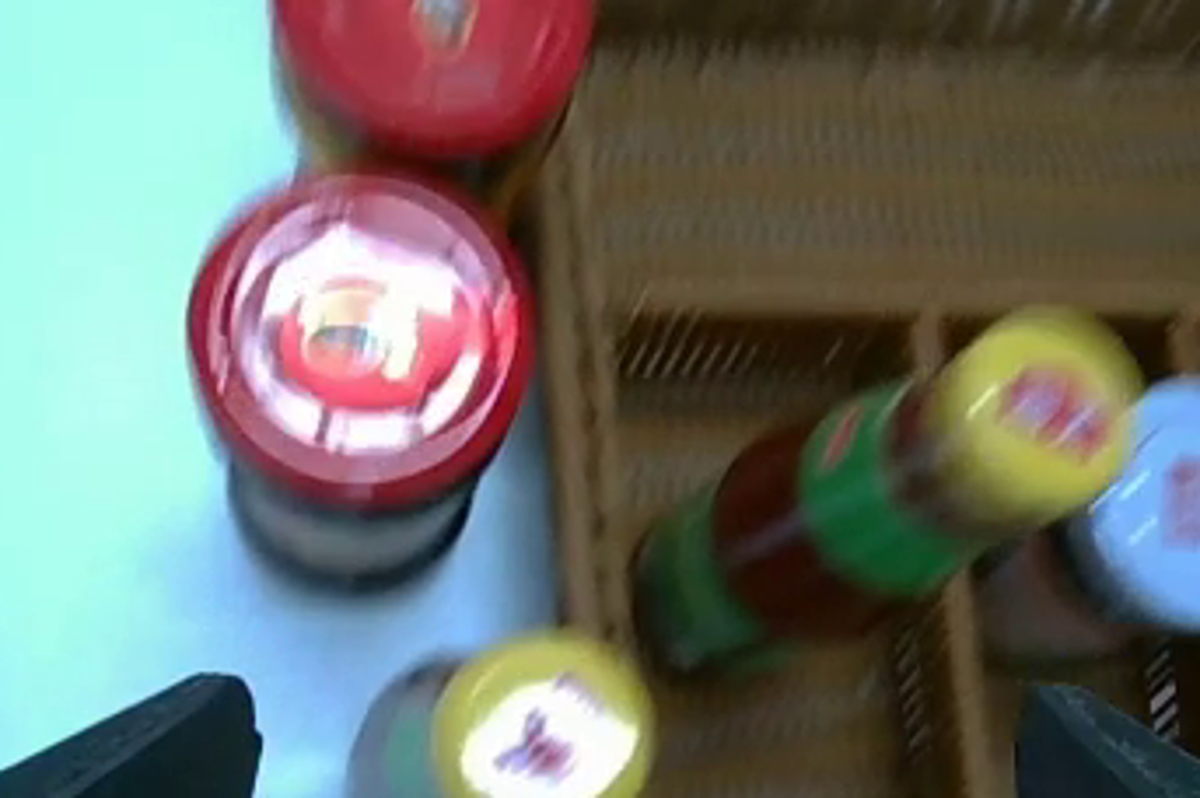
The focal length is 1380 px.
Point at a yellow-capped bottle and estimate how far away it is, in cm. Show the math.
Location: (848, 512)
Endpoints: (841, 405), (933, 589)
Size in the image = √((933 − 841)² + (589 − 405)²) = 206 px
Actual size ≈ 4.1 cm
Distance = focal length × actual size / size in the image = 1380 × 4.1 / 206 = 27.5 cm
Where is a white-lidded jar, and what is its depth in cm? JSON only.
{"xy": [1198, 537], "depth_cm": 33.8}
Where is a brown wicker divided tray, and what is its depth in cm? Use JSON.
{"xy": [869, 124], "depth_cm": 44.9}
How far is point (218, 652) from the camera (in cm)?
37.5
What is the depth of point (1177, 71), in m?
0.48
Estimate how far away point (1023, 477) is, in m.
0.22
